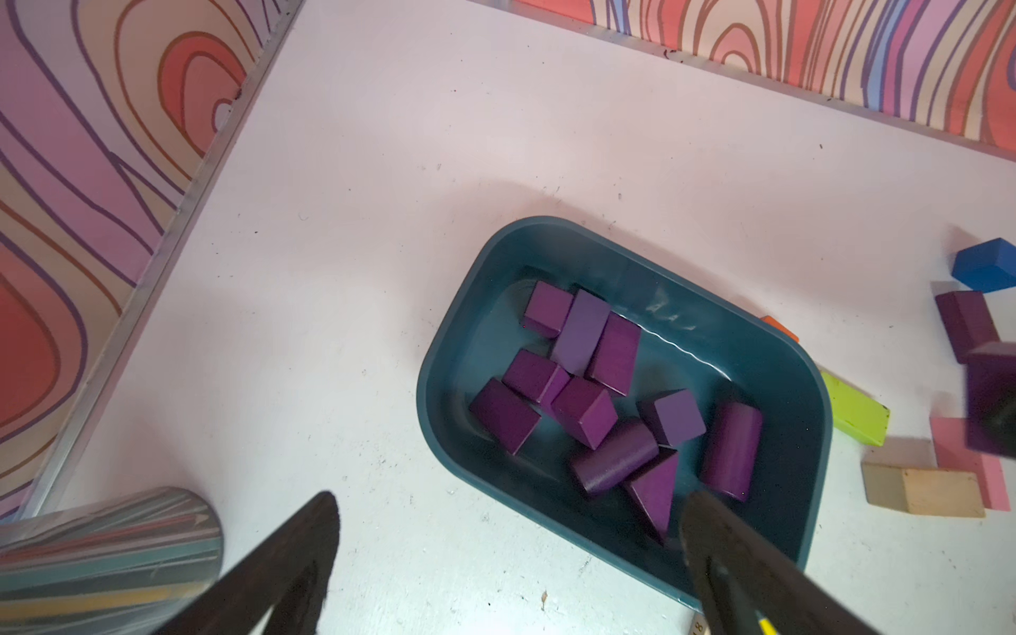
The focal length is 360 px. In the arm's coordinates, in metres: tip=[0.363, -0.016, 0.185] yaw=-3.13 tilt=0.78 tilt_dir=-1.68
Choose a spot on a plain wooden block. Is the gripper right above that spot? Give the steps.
Plain wooden block: at (915, 490)
Spot straight below the gripper: (486, 467)
Offset right in the picture ≈ 0.306 m
Offset up in the picture ≈ -0.021 m
Picture right, in the arm's axes = (cos(yaw), sin(yaw)) = (cos(-3.13), sin(-3.13)) = (-1.000, -0.012)
Picture up, in the arm's axes = (-sin(yaw), cos(yaw)) = (0.012, -1.000)
Move = offset right * picture right + offset up * picture up = 0.306 * (-1.000, -0.012) + (-0.021) * (0.012, -1.000) = (-0.306, 0.017) m
New position = tip + move = (0.363, -0.016) + (-0.306, 0.017) = (0.057, 0.001) m
Length of the move = sqrt((-0.306)^2 + 0.017^2) = 0.306 m
Lined up (within 0.02 m)? 0.306 >= 0.02, so no
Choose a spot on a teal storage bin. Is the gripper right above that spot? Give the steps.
Teal storage bin: at (710, 349)
Spot straight below the gripper: (486, 467)
Offset right in the picture ≈ 0.175 m
Offset up in the picture ≈ 0.075 m
Picture right, in the arm's axes = (cos(yaw), sin(yaw)) = (cos(-3.13), sin(-3.13)) = (-1.000, -0.012)
Picture up, in the arm's axes = (-sin(yaw), cos(yaw)) = (0.012, -1.000)
Move = offset right * picture right + offset up * picture up = 0.175 * (-1.000, -0.012) + 0.075 * (0.012, -1.000) = (-0.174, -0.077) m
New position = tip + move = (0.363, -0.016) + (-0.174, -0.077) = (0.189, -0.093) m
Length of the move = sqrt((-0.174)^2 + (-0.077)^2) = 0.190 m
Lined up (within 0.02 m)? 0.190 >= 0.02, so no
